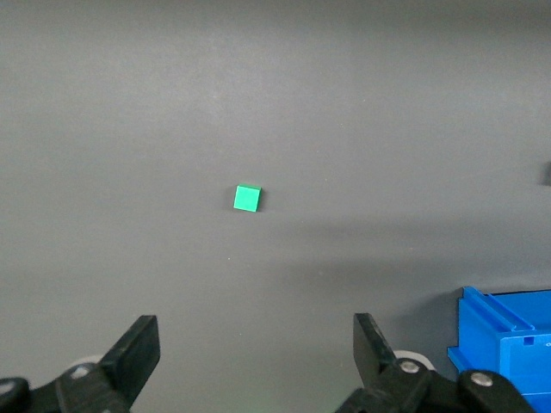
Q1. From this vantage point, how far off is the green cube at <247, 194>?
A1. 52.7 cm

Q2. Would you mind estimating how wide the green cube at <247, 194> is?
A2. 3.7 cm

